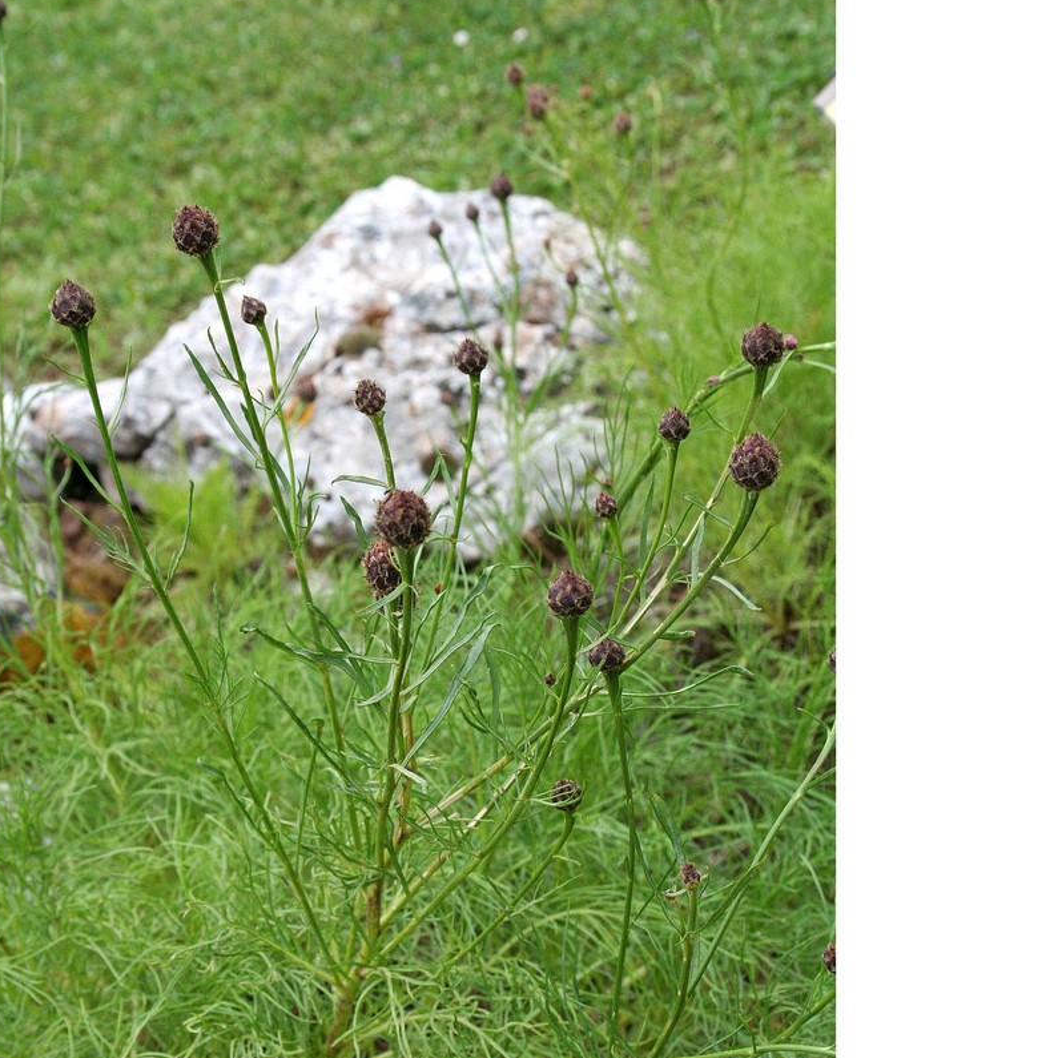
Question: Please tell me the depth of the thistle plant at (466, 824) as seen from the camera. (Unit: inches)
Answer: about 27.8 in

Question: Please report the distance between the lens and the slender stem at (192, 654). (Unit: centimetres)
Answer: about 64.2 cm

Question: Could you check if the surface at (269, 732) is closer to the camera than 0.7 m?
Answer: no

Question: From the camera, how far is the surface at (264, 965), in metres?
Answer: about 0.798 m

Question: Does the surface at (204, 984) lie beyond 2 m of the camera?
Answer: no

